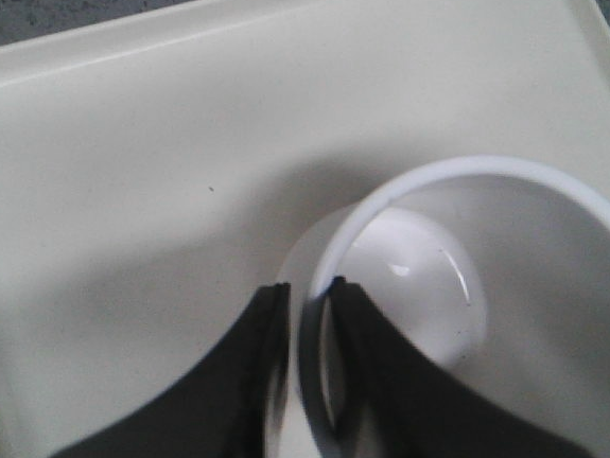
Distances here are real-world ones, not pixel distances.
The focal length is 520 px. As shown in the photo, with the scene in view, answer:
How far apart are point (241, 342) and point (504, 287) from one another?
0.389 feet

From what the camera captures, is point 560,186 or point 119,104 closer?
point 560,186

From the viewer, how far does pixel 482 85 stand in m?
0.239

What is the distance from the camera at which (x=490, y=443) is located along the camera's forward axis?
63mm

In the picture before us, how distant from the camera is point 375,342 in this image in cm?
9.1

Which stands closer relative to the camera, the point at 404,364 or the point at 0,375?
the point at 404,364

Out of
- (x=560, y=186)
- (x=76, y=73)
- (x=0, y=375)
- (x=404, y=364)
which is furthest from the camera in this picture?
(x=76, y=73)

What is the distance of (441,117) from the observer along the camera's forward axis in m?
0.232

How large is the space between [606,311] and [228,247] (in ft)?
0.418

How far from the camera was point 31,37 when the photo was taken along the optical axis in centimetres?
20.3

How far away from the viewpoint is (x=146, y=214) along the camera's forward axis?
0.199m

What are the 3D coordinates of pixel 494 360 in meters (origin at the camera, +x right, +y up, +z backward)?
(0.066, -0.045, -0.183)

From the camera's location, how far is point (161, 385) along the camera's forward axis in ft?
0.621

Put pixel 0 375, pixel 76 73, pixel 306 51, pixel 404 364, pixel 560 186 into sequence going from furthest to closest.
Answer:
pixel 306 51 > pixel 76 73 > pixel 0 375 > pixel 560 186 > pixel 404 364

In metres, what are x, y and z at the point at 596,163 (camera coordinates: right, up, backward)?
(0.137, 0.031, -0.244)

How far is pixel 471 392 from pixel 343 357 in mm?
30

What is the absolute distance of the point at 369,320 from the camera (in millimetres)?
101

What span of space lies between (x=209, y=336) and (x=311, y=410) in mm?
89

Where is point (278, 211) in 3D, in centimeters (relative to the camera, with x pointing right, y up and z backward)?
(-1.1, 0.7, -20.9)

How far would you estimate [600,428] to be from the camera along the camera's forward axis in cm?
14.4

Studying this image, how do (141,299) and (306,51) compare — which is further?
(306,51)

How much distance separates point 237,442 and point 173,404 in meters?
0.014

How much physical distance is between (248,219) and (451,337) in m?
0.088
